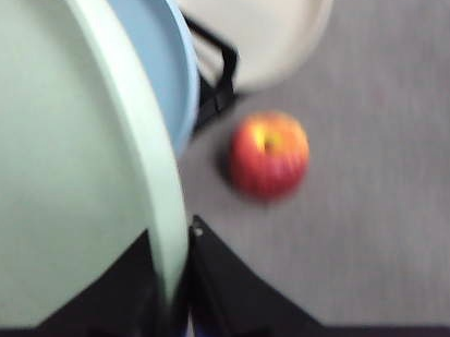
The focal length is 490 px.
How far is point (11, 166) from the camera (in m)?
0.18
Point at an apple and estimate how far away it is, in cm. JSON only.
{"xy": [268, 155], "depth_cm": 41.0}
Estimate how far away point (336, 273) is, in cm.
42.0
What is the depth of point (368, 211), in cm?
45.3
